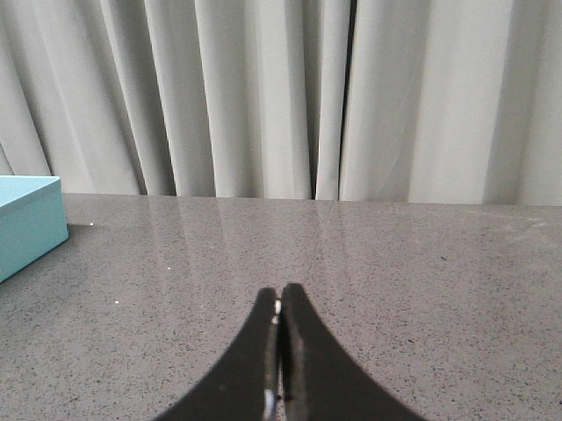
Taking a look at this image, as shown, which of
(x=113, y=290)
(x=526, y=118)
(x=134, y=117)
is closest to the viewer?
(x=113, y=290)

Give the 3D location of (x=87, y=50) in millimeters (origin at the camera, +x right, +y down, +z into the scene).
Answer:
(-340, -267, 777)

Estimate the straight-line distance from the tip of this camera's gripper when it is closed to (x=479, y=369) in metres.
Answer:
0.342

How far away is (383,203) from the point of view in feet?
2.462

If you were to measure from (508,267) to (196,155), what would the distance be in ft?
1.859

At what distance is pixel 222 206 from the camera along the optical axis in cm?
78.5

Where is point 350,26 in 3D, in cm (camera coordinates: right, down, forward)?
(11.3, -27.1, 67.7)

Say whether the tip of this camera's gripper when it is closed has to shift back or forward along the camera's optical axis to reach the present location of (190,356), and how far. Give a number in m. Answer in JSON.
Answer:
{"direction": "forward", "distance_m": 0.311}

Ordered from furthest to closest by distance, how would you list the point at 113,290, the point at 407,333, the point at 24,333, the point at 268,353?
the point at 113,290
the point at 24,333
the point at 407,333
the point at 268,353

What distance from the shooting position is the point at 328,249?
608 millimetres

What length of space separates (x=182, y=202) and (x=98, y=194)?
0.205 meters

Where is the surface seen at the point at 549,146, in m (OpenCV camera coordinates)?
(0.418, -0.083, 0.673)

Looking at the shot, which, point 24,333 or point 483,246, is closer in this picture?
point 24,333

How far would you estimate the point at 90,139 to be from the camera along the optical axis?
2.777 feet

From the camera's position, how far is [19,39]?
818mm

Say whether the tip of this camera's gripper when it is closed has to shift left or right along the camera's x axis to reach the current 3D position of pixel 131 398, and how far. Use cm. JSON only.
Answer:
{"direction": "left", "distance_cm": 13.2}

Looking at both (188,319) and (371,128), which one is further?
(371,128)

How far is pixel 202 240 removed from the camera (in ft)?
2.174

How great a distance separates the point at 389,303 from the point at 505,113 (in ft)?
1.210

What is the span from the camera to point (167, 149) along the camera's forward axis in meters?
0.864

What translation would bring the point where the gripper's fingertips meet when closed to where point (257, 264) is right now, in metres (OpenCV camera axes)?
(-0.031, 0.055, 0.469)

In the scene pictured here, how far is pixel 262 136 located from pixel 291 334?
71.2cm

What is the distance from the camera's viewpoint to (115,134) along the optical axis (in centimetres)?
84.0

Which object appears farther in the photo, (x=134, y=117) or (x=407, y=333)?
(x=134, y=117)

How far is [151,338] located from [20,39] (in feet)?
2.209

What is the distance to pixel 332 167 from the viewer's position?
2.486ft

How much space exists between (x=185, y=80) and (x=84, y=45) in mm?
185
